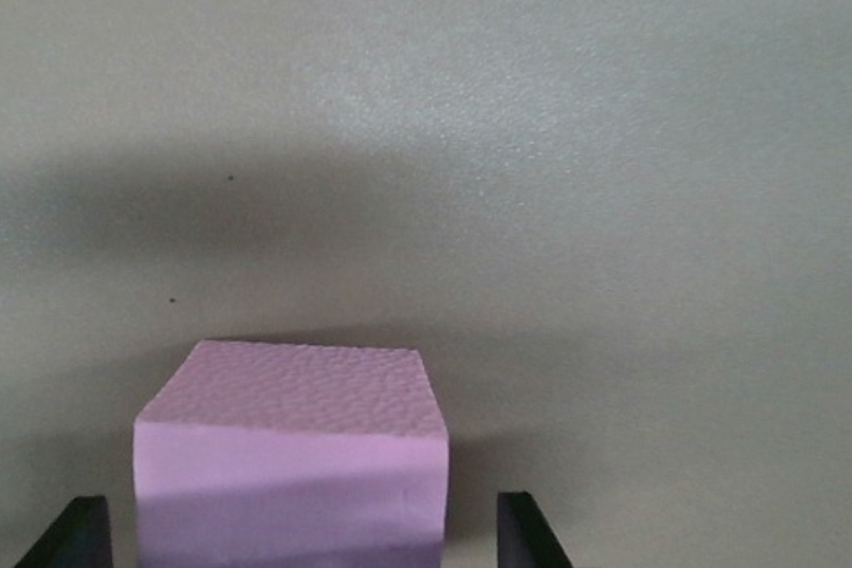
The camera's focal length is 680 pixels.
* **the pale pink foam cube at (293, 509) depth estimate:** 126 millimeters.
